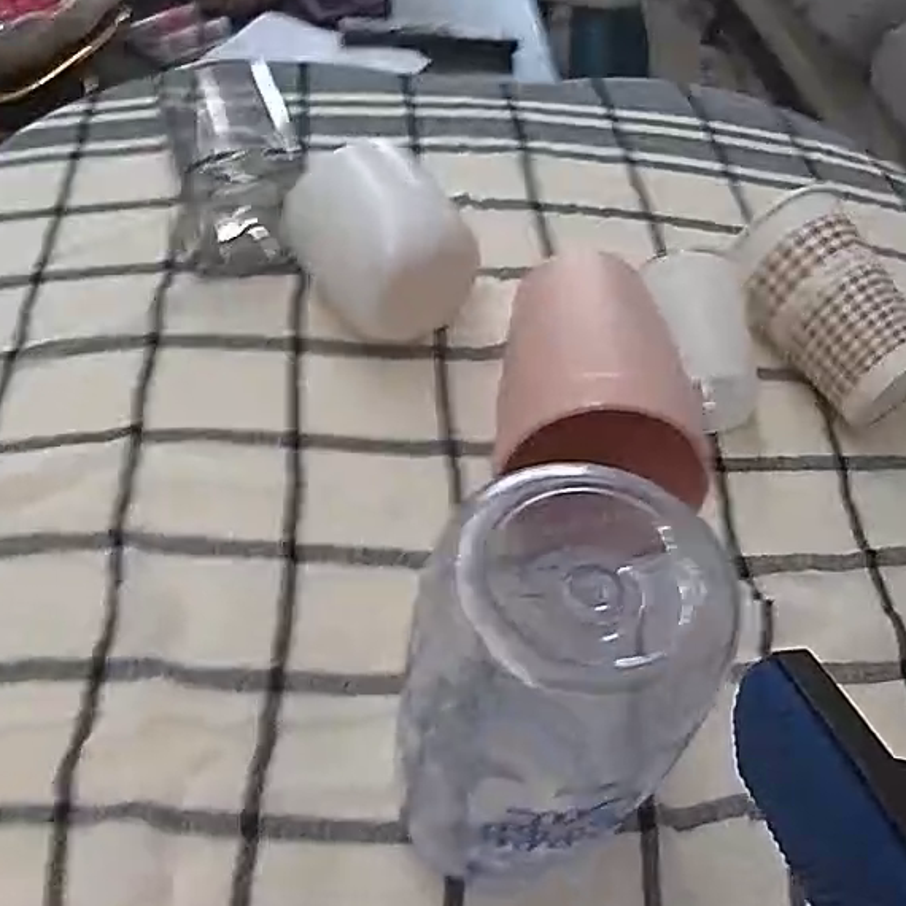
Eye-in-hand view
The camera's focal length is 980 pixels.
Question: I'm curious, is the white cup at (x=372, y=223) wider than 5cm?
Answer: Yes.

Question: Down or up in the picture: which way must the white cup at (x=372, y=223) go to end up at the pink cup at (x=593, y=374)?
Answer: down

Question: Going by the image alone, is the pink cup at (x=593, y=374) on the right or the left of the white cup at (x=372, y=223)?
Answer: right

